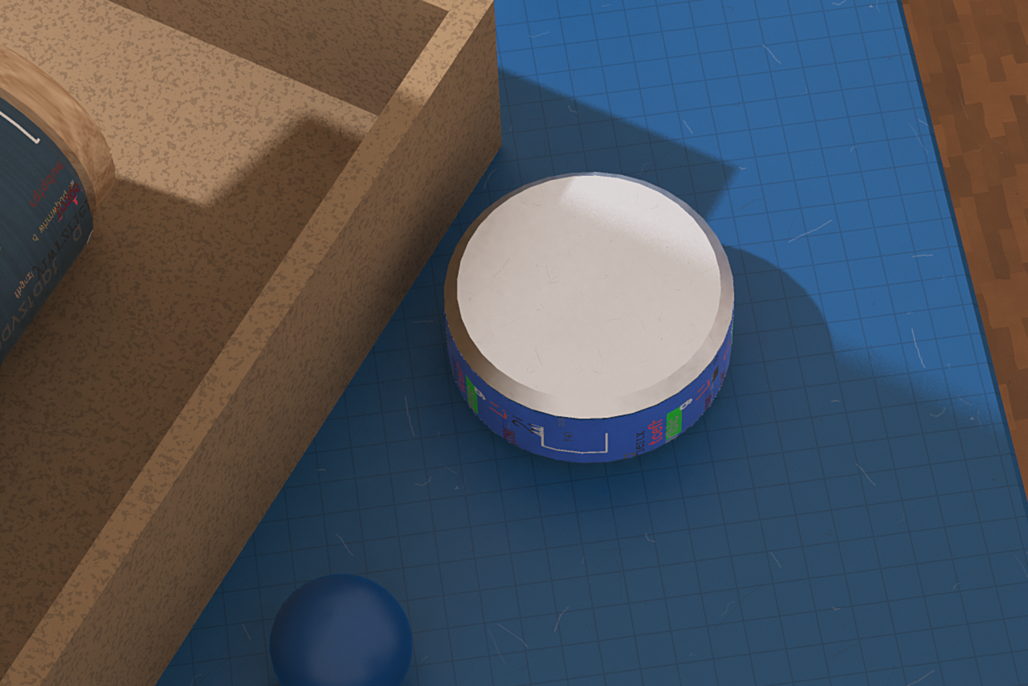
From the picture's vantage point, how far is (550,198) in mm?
935

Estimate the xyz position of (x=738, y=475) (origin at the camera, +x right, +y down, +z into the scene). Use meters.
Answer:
(0.066, 0.039, 0.925)

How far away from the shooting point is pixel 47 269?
2.996 feet

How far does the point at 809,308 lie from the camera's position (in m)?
0.95

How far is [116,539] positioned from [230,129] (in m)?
0.20

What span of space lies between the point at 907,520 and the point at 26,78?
0.28 m

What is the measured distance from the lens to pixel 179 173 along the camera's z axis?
3.222ft

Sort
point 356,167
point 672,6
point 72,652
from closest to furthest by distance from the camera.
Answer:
1. point 72,652
2. point 356,167
3. point 672,6

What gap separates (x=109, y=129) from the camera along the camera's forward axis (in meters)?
0.99

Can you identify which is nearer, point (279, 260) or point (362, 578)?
point (362, 578)

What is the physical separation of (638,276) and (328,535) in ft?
0.39

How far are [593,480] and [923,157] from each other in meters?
0.15

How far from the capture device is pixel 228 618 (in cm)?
90.6

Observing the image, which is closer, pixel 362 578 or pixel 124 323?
pixel 362 578

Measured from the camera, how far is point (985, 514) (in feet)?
3.00

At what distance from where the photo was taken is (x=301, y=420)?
3.014ft

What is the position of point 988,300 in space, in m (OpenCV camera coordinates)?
(0.300, -0.027, 1.995)
